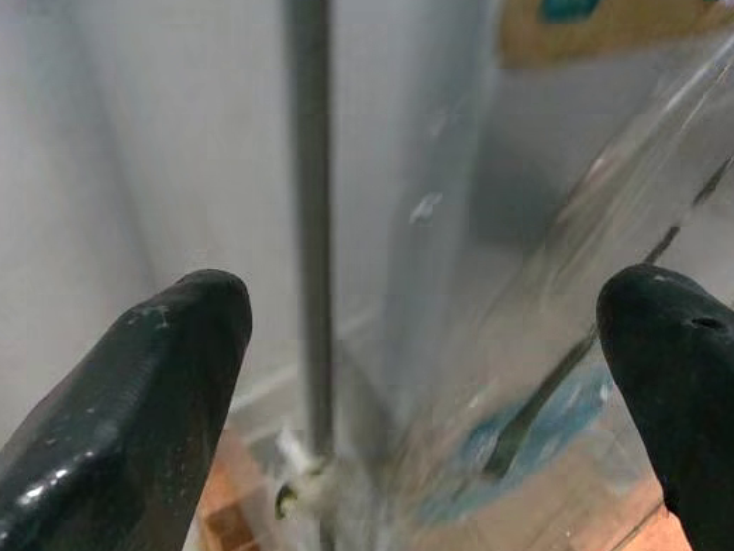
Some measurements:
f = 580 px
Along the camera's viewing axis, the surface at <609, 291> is 101 mm out.
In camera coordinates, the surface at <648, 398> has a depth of 82 mm.
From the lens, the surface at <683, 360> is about 74 mm away.
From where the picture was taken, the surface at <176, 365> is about 70 mm away.
